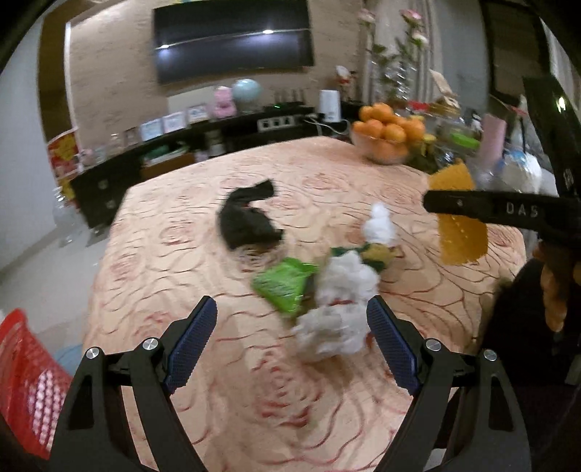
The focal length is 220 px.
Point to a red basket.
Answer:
[25, 378]

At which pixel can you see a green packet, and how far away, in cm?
(285,285), 18.3 cm

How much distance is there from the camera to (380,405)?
0.381ft

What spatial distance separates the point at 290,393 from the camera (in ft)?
0.433

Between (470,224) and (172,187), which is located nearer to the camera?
(470,224)

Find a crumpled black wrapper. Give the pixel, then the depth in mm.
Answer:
(247, 218), 225 mm

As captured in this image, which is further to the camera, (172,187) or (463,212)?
(172,187)

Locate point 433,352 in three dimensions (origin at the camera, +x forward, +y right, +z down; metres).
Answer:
(0.063, 0.052, 0.040)

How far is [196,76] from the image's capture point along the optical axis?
1.150 m

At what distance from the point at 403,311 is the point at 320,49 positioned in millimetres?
2194

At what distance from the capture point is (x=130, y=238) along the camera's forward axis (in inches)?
12.02

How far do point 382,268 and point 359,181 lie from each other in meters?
0.242

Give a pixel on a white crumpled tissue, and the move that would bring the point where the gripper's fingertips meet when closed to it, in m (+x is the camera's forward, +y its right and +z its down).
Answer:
[336, 316], offset (0.015, 0.031, 0.016)

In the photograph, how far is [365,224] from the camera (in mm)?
249

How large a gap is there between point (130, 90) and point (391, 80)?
1687 millimetres

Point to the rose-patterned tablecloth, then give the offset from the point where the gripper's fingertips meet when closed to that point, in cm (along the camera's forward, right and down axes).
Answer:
(182, 261), offset (12.2, -13.3, -1.0)

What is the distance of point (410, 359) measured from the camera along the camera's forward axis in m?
0.064

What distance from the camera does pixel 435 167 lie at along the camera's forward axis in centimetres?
48.8

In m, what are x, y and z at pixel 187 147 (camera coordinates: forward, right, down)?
(1.234, -0.653, -0.597)

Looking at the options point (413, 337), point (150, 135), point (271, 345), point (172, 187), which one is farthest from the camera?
point (150, 135)

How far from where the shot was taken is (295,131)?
1.342 m

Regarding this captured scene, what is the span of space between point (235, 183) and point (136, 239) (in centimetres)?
21.9
